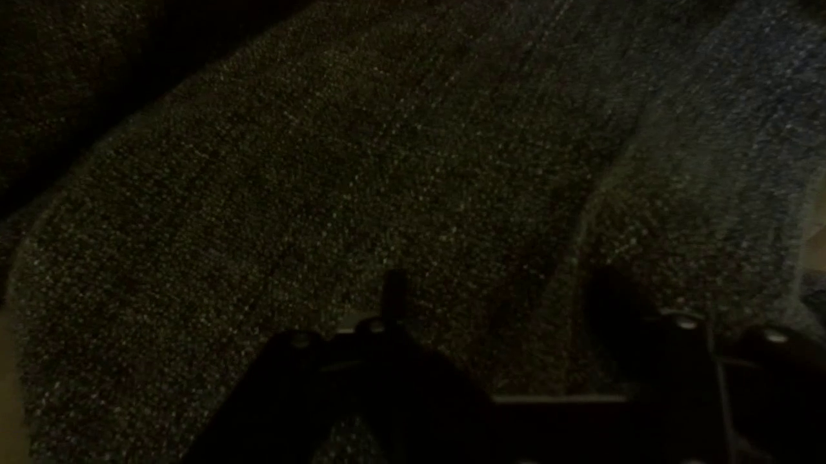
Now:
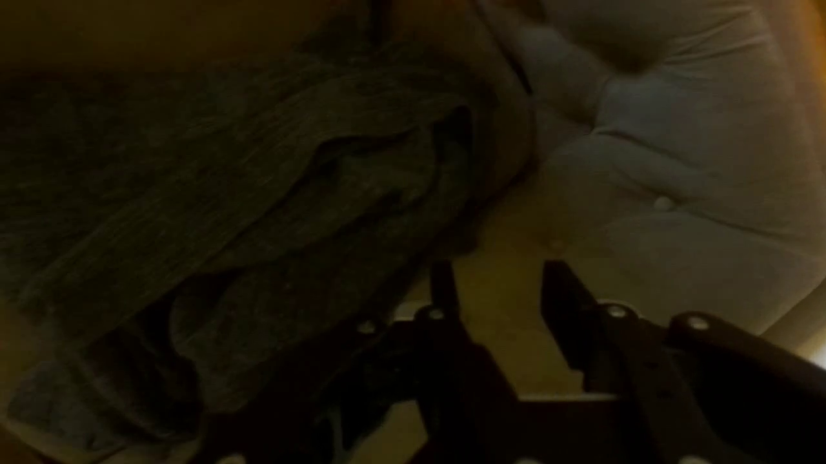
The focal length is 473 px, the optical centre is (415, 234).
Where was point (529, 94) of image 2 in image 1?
out of view
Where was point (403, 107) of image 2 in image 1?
out of view
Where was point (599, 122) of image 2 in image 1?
out of view
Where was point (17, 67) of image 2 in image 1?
out of view
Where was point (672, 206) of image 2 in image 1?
out of view
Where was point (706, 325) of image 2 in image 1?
on the gripper
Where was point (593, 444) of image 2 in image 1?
on the gripper
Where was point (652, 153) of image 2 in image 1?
out of view
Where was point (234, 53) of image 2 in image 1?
out of view
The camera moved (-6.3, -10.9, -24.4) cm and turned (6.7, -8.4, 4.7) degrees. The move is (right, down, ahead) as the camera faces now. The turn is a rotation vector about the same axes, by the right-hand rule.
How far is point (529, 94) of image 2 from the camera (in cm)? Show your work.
Same point in image 1: out of view, so can't triangulate
Depth ~ 62.0 cm
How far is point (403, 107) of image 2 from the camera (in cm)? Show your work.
Same point in image 1: out of view, so can't triangulate
Depth ~ 51.1 cm
